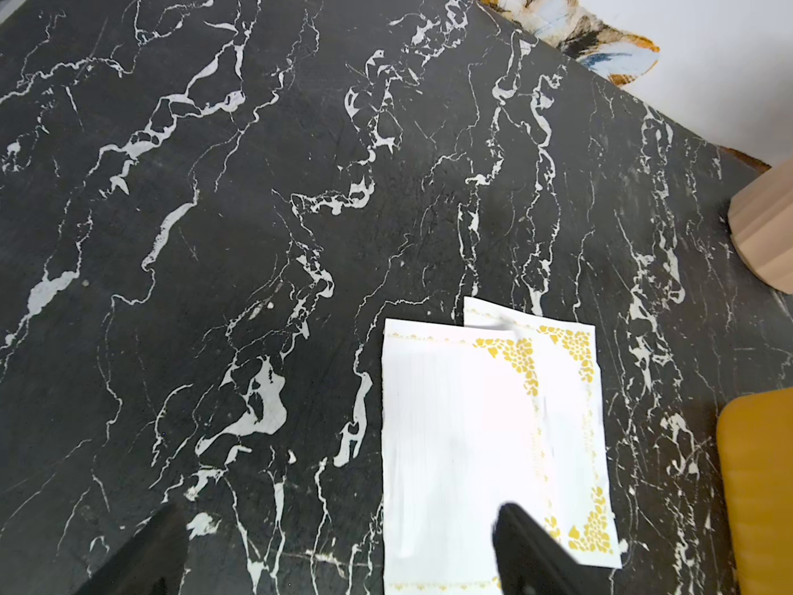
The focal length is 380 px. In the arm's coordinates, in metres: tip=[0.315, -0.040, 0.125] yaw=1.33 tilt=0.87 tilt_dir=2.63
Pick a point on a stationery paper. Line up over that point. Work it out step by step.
Stationery paper: at (458, 451)
Where the gripper would land: (277, 493)
Error right in the image ~ 0.103 m
Error up in the image ~ 0.019 m
Image right, in the arm's axes = (cos(yaw), sin(yaw)) = (cos(1.33), sin(1.33)) = (0.238, 0.971)
Image up, in the arm's axes = (-sin(yaw), cos(yaw)) = (-0.971, 0.238)
Move = error right * image right + error up * image up = 0.103 * (0.238, 0.971) + 0.019 * (-0.971, 0.238) = (0.006, 0.105) m
Target = tip + move = (0.315, -0.040) + (0.006, 0.105) = (0.321, 0.065) m
Distance to move = sqrt(0.006**2 + 0.105**2) = 0.105 m
Lined up already (within 0.02 m)? 0.105 >= 0.02, so no
